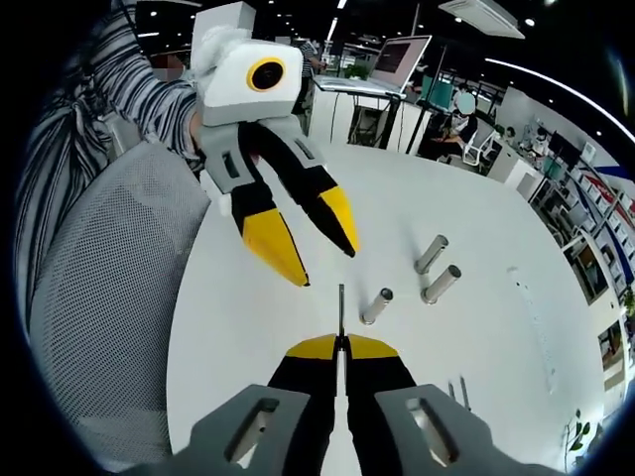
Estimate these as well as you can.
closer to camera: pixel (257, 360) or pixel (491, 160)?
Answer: Pixel (257, 360).
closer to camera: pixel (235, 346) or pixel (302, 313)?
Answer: Pixel (235, 346).
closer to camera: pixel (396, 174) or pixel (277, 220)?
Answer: Pixel (277, 220).
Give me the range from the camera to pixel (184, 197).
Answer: 26.5 cm.
